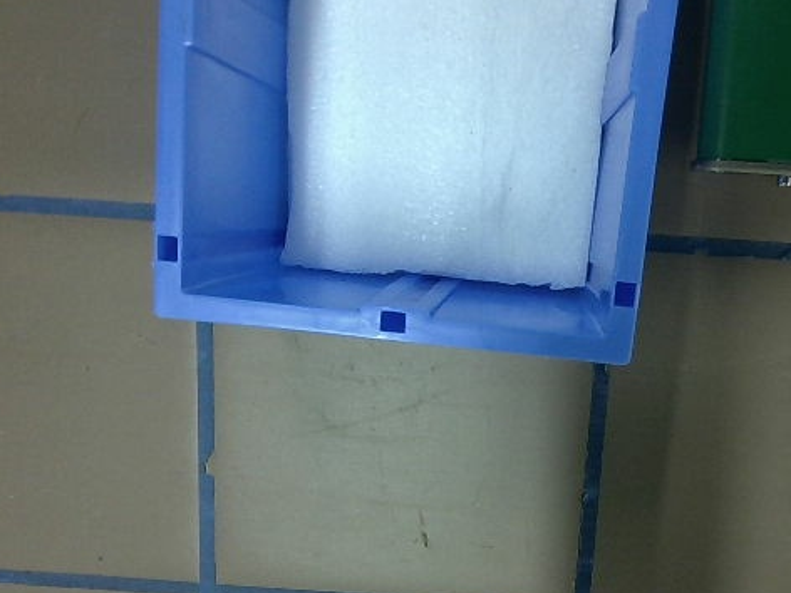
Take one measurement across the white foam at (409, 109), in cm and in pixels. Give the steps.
Physical size ~ 16.1 cm
Opposite edges: (289, 100), (598, 124)
Size in the image = sqrt((598 - 289)**2 + (124 - 100)**2) = 310 px
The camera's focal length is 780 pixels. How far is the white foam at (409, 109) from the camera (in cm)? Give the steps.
Depth = focal length * physical size / size in the image = 780 * 16.1 / 310 = 40.5 cm
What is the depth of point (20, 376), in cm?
46.9
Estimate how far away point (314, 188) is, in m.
0.413
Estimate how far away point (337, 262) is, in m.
0.419
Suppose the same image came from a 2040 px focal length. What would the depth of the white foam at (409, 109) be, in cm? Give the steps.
Depth = focal length * physical size / size in the image = 2040 * 16.1 / 310 = 105.9 cm
